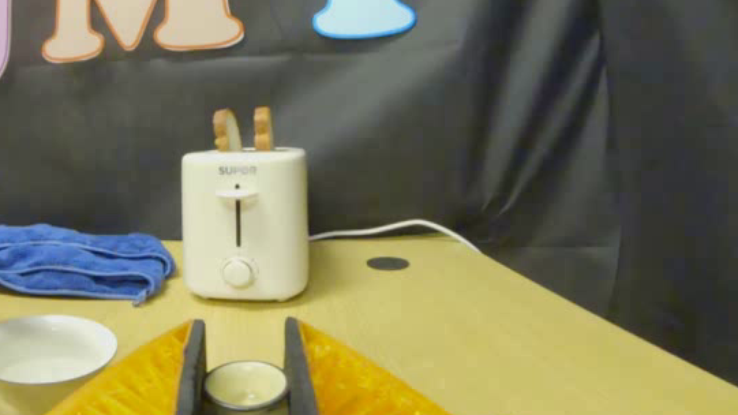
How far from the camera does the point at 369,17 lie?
72.2 cm

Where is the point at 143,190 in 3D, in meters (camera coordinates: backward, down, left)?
(-0.740, -0.029, 0.419)

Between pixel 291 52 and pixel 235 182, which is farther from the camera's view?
pixel 291 52

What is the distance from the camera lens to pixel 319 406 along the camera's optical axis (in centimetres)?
10.1

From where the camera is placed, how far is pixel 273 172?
0.44 m

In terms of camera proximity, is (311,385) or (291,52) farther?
(291,52)

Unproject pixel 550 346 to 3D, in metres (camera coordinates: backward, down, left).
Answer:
(-0.355, 0.142, -0.169)

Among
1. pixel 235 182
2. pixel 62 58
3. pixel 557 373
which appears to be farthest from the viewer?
pixel 62 58

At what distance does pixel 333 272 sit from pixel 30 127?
2.243 ft

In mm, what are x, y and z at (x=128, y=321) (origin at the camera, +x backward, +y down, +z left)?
(-382, 140, 232)

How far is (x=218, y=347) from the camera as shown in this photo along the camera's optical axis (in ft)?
1.18

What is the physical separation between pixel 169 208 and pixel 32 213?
1.060ft

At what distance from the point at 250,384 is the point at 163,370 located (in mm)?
29

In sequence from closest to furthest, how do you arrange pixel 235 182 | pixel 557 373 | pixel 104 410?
pixel 104 410
pixel 557 373
pixel 235 182

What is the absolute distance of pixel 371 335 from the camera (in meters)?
0.40

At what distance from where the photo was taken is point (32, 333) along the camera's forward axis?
0.676 feet

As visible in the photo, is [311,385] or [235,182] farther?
[235,182]

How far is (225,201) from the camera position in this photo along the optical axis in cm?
43.3

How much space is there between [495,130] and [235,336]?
610 mm

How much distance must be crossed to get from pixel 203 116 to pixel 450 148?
451 mm

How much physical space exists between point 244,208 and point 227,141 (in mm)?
133

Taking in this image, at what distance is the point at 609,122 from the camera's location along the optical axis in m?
0.81

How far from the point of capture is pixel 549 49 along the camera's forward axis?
744 millimetres
